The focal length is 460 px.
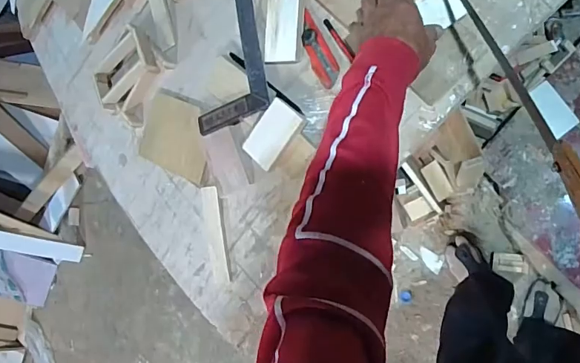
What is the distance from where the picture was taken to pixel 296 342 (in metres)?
0.290

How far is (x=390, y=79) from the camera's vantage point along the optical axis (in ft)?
1.372

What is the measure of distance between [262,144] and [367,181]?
25.8cm

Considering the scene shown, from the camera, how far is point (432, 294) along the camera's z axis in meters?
1.266

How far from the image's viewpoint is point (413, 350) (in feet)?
4.124

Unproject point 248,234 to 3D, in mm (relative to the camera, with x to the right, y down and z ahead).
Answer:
(-63, 75, 660)

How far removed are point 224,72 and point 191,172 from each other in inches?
6.12

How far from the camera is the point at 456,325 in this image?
2.348ft

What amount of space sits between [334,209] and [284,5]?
358 mm

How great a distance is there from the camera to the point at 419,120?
548 millimetres

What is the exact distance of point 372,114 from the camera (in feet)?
1.313

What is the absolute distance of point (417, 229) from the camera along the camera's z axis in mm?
1247

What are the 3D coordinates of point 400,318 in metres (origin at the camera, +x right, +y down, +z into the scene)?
(0.312, 0.404, 1.277)

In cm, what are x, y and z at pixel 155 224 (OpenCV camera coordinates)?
(-22.8, 6.5, 73.3)

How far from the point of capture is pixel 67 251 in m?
1.985
